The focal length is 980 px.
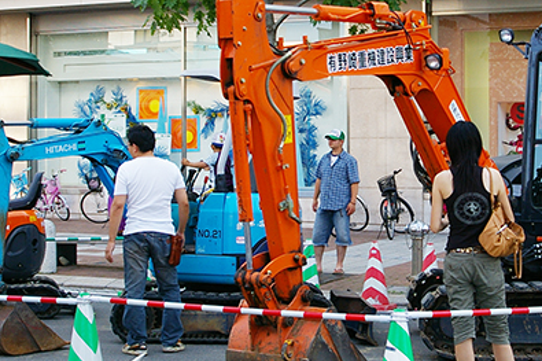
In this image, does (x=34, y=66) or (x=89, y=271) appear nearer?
(x=34, y=66)

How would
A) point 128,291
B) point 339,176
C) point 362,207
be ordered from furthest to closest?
point 362,207 → point 339,176 → point 128,291

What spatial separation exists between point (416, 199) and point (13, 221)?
30.4 ft

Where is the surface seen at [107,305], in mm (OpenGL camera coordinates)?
(-1976, -1512, -12153)

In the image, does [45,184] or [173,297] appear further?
[45,184]

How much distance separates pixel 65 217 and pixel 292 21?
6731 mm

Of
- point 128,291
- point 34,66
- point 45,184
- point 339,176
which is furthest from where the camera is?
point 45,184

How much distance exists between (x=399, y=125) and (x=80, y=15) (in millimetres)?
7992

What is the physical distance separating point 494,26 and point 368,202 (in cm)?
413

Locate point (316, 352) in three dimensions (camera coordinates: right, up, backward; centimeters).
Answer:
(31, -117, -674)

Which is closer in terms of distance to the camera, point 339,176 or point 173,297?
point 173,297

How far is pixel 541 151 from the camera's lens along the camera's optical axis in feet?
29.0

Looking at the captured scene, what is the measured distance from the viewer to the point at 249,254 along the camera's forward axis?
6.95 m

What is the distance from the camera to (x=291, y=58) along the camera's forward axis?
23.5ft

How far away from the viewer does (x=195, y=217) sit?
1019 centimetres

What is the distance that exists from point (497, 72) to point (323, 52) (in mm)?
11805

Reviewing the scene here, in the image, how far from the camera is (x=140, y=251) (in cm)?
874

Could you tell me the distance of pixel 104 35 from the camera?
2196 centimetres

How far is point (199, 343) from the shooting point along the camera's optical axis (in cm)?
932

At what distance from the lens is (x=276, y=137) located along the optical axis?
7102mm

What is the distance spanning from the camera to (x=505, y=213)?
6351mm

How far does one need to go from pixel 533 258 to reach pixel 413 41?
2.45 metres

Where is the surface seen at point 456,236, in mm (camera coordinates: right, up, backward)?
(1200, -365, -6326)
